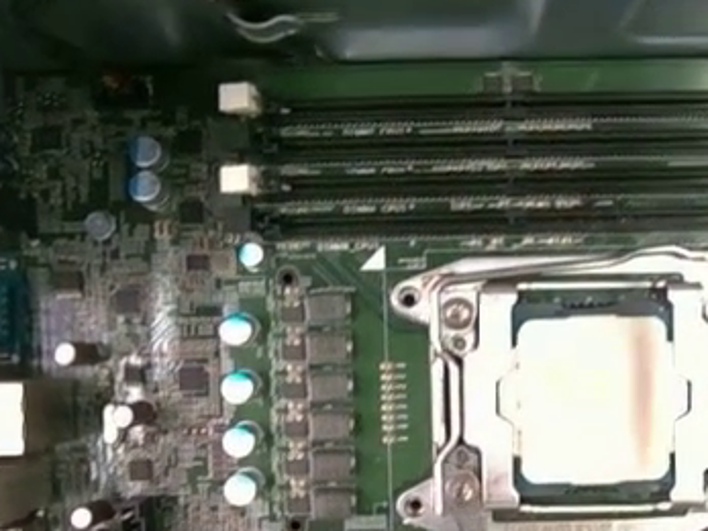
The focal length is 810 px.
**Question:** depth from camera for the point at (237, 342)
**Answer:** It's about 214 mm away.

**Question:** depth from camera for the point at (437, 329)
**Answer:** It's about 212 mm away.

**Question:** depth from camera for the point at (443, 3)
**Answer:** It's about 195 mm away.

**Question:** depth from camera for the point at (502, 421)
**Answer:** It's about 206 mm away.

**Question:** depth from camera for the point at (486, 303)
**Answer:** It's about 210 mm away.

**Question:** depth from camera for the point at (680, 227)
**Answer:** It's about 211 mm away.

